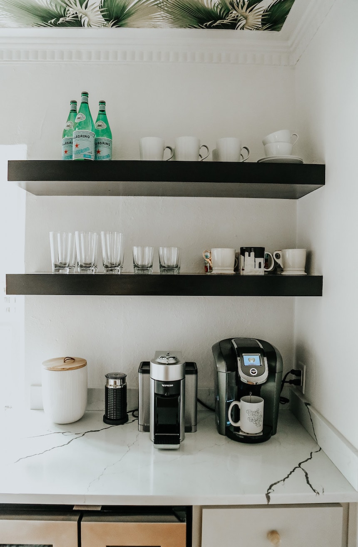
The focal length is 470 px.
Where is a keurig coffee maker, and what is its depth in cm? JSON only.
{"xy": [245, 381], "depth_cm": 164.1}
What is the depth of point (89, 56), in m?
1.894
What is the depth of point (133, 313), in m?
1.935
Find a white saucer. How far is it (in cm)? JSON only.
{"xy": [281, 160], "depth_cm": 166.5}
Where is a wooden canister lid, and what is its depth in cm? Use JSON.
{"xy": [64, 363], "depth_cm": 178.8}
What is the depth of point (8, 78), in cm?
191.0
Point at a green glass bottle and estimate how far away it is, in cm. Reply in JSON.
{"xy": [83, 132], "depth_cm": 163.3}
